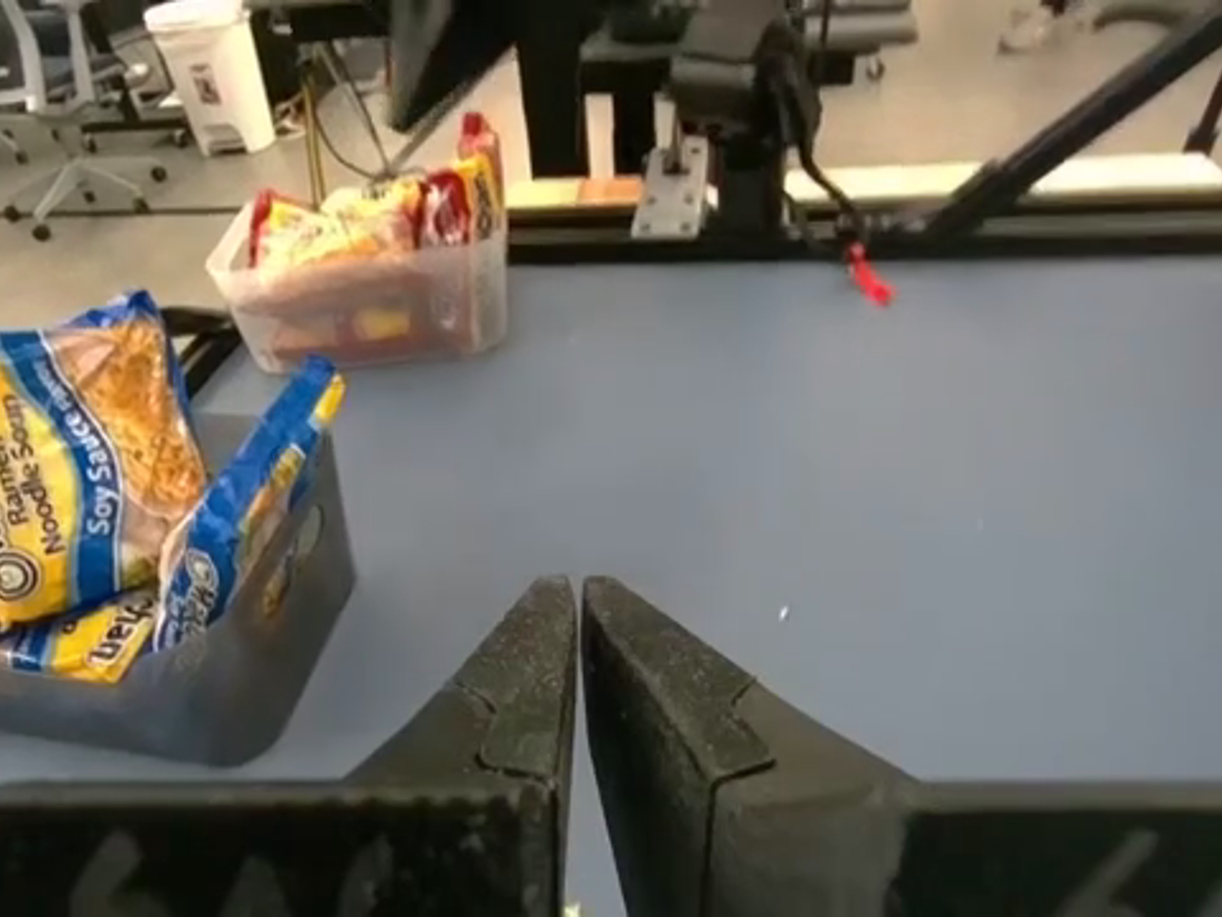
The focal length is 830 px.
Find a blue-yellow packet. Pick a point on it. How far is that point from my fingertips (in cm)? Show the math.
Where the fingertips would meet: pixel (577, 611), depth ≈ 11.0 cm
Blue-yellow packet: pixel (220, 538), depth ≈ 27.0 cm
Forward = object depth − fingertip depth = 27.0 − 11.0 = 16.0 cm
Right of the fingertips ≈ -10.2 cm
Down from the fingertips ≈ 0.5 cm
Distance = √(forward² + right² + down²) = √(16.0² + (-10.2)² + 0.5²) = 19.0 cm
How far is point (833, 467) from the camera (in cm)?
42.5
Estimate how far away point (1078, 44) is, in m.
3.488
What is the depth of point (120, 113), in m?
4.250
